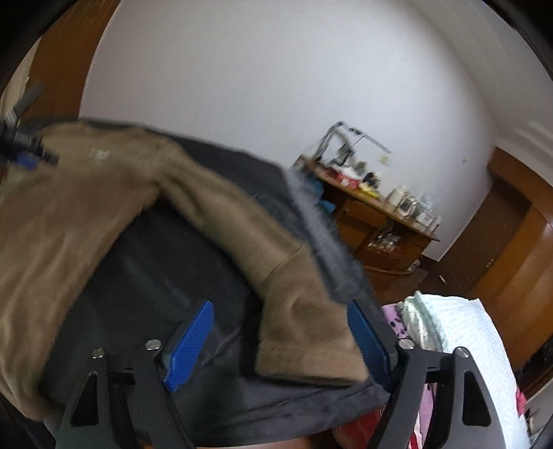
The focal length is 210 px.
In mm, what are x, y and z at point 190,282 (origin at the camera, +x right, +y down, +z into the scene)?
(-96, 41, 210)

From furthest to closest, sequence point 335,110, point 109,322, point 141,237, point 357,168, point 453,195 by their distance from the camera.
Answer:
point 453,195 > point 357,168 > point 335,110 > point 141,237 > point 109,322

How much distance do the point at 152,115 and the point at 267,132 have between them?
0.960 metres

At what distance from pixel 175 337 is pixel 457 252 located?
3.891 m

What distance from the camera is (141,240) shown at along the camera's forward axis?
0.211 metres

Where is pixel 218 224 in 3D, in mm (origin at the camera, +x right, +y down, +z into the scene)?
(-75, -23, 250)

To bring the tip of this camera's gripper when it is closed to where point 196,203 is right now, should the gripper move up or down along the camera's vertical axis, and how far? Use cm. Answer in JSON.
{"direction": "up", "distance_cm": 8.7}

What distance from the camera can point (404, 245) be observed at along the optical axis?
6.586ft

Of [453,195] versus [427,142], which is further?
[453,195]

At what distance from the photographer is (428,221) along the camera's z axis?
221.9 centimetres

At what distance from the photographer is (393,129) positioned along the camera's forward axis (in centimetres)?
164.3

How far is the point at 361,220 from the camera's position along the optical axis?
5.229 ft

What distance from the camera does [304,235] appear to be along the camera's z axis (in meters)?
0.382

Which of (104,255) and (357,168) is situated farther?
(357,168)

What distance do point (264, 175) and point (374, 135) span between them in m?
1.671

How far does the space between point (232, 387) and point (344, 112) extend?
75.59 inches

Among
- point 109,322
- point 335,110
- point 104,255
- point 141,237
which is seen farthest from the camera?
point 335,110

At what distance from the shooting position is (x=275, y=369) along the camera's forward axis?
152 millimetres

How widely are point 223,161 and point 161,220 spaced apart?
1.021ft

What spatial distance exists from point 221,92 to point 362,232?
1.582 metres

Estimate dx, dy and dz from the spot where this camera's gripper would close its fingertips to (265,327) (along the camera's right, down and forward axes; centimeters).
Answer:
(-1.4, 4.0, 5.4)

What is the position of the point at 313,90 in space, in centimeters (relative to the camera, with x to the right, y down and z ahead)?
(25.8, -120.8, 135.3)

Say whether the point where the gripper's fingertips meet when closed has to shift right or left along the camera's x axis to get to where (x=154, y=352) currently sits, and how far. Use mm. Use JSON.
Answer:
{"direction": "left", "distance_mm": 49}

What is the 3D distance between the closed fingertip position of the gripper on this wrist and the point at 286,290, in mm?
82

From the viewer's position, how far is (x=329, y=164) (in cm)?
161.5

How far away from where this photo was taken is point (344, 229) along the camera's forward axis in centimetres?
162.1

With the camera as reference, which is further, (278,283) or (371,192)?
(371,192)
